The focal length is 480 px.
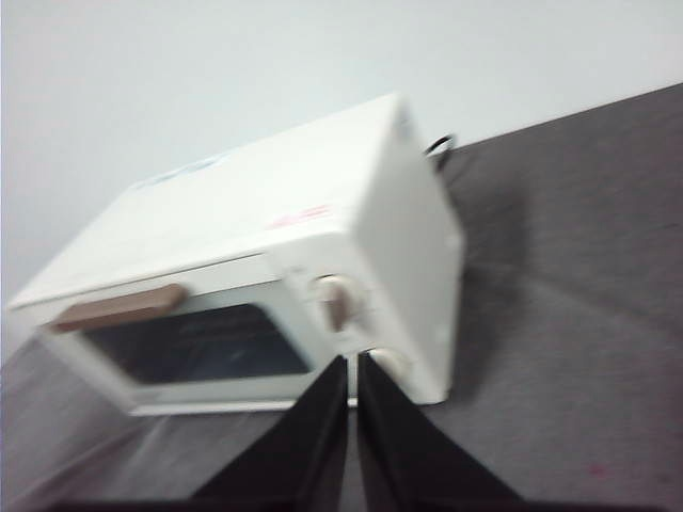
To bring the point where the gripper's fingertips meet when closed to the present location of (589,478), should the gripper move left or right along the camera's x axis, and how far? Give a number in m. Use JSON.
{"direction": "right", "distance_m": 0.153}

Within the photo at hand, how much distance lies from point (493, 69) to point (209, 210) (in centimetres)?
45.8

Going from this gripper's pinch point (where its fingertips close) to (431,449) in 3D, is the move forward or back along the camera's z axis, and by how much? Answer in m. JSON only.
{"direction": "back", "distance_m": 0.046}

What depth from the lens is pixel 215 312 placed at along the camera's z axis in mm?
373

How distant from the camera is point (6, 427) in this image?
67.9 centimetres

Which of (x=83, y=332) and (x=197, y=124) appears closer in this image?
(x=83, y=332)

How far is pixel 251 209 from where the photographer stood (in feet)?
1.182

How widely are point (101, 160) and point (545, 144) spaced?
0.755 metres

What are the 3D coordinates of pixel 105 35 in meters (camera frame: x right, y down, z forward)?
(-0.367, -0.329, 0.725)

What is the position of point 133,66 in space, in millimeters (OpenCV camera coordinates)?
(-335, -292, 750)

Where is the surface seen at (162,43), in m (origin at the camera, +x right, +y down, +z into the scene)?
(-0.278, -0.314, 0.718)

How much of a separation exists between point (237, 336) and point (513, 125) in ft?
1.698

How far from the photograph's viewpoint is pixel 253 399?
451mm

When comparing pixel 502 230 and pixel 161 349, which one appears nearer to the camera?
pixel 161 349

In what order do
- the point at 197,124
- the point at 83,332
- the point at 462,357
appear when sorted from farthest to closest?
the point at 197,124, the point at 83,332, the point at 462,357

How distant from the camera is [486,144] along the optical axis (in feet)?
2.342

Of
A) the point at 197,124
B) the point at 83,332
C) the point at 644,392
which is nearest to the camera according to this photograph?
the point at 644,392

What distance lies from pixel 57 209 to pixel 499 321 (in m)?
0.947

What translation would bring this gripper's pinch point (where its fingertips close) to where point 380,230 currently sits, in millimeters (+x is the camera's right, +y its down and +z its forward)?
(19, -45, 194)

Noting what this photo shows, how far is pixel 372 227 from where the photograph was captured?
307 mm

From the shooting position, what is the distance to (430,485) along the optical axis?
0.068m

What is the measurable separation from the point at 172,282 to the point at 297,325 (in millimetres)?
96

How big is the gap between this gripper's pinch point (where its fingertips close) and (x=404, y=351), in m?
0.223

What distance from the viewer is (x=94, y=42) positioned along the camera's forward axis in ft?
2.409

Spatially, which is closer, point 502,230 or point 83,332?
point 83,332

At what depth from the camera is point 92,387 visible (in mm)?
661

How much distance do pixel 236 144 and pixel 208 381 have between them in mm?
477
